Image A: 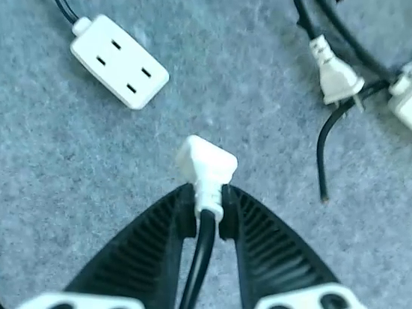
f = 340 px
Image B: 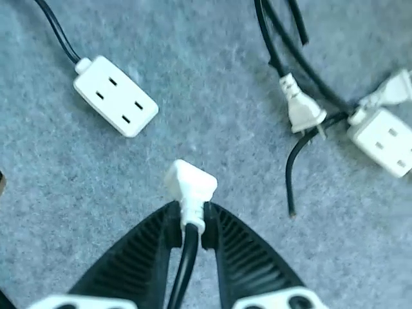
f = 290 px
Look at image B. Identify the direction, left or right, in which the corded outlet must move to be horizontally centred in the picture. Right
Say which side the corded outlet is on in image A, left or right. Left
